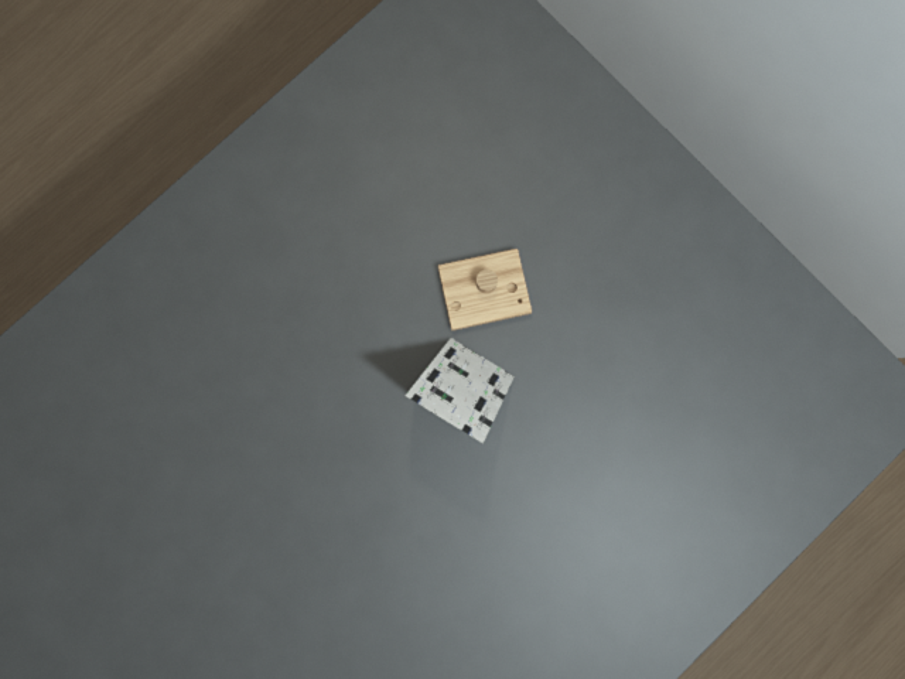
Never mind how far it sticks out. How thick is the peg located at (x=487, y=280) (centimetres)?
3.0
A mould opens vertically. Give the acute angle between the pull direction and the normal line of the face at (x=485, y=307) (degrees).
0
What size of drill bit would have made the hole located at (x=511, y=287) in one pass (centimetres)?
1.5
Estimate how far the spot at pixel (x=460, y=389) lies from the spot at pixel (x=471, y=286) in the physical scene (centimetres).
17.4
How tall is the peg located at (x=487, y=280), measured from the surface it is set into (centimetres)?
2.6
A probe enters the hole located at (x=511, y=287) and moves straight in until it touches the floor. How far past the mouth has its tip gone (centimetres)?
1.2
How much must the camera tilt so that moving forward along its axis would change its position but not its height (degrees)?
84
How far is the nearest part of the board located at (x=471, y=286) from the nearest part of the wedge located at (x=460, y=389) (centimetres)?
1.1
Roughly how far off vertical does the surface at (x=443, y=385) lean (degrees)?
30
